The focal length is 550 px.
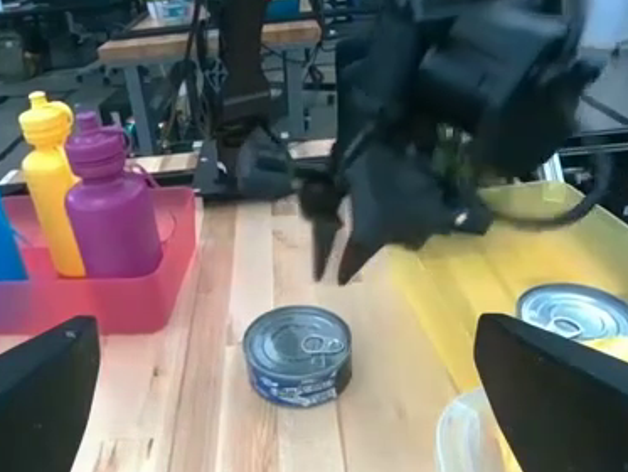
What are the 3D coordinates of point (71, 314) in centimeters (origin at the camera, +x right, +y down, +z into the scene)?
(-22.3, 7.2, 47.7)

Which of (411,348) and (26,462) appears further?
(411,348)

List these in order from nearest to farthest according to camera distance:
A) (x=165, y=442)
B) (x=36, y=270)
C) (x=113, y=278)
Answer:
1. (x=165, y=442)
2. (x=113, y=278)
3. (x=36, y=270)

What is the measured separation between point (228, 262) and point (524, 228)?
31.0 centimetres

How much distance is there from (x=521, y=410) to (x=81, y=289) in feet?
1.42

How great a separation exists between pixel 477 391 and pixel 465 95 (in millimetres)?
149

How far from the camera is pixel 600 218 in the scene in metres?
0.53

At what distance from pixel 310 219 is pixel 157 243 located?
17.1cm

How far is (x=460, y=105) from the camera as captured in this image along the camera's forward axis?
0.964 ft

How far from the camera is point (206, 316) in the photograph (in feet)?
1.68

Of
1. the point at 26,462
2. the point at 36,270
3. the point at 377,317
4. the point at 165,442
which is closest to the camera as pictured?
the point at 26,462

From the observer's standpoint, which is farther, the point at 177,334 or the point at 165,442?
the point at 177,334

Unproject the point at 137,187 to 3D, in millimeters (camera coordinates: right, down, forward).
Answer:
(-152, -41, 454)

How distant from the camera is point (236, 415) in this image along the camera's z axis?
0.41m

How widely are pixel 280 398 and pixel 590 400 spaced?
349 millimetres

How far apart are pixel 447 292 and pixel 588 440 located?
0.46 meters

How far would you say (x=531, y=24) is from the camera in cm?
27.1

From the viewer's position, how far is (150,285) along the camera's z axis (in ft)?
1.52

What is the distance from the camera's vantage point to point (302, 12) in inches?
75.47

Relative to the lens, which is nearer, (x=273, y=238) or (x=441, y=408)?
(x=441, y=408)

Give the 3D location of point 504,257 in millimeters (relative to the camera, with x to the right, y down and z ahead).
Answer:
(189, 22, 578)

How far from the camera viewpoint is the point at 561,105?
0.29 meters

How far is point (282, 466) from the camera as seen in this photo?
0.37 metres
